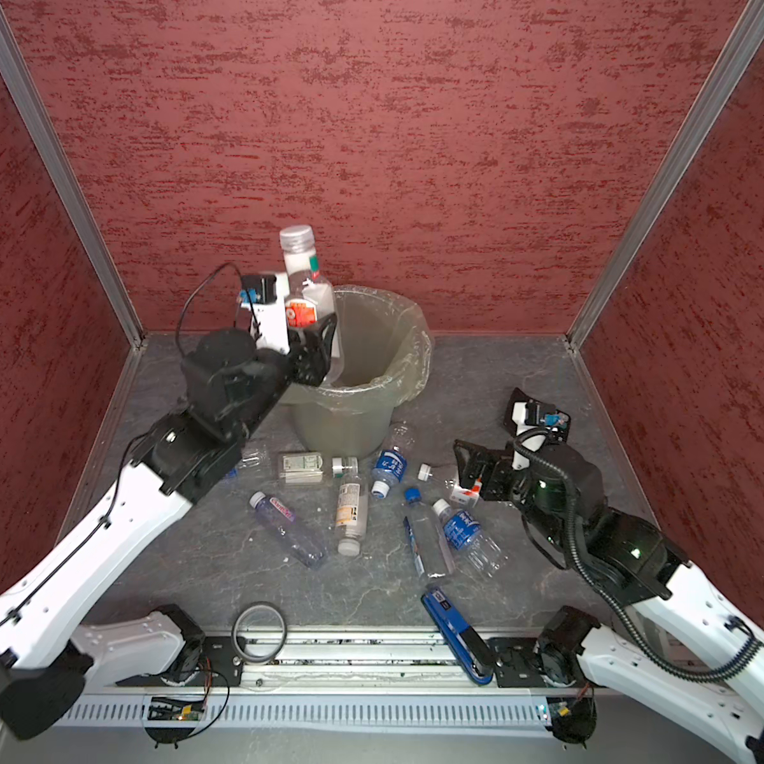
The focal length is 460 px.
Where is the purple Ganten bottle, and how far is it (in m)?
(279, 517), 0.871 m
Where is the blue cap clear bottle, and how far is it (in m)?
(431, 553), 0.865 m
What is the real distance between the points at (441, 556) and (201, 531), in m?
0.47
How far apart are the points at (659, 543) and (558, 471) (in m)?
0.14
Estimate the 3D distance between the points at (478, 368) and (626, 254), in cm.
41.1
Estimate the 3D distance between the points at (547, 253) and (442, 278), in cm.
24.2
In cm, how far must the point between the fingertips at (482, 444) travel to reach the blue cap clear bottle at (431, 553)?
27.3
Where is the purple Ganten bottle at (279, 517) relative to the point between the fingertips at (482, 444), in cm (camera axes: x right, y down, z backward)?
-33.7, 16.1, -15.0
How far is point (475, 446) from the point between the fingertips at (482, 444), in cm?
9.4
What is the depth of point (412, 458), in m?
1.00
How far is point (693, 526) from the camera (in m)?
0.87
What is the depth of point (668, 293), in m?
0.94
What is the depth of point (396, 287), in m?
1.14
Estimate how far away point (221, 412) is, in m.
0.46
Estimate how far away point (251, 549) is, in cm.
88.5
